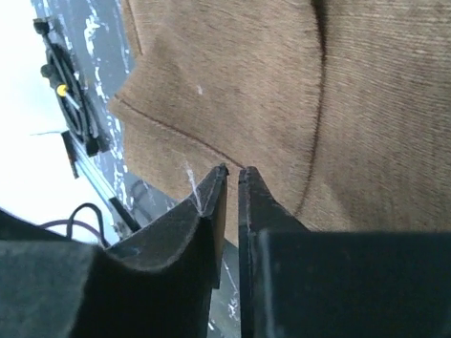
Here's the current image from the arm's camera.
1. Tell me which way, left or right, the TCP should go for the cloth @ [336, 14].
Right.
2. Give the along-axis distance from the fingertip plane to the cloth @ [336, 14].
2.4 cm.
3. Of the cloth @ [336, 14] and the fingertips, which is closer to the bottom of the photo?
The fingertips.
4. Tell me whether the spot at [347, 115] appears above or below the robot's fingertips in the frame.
Above.
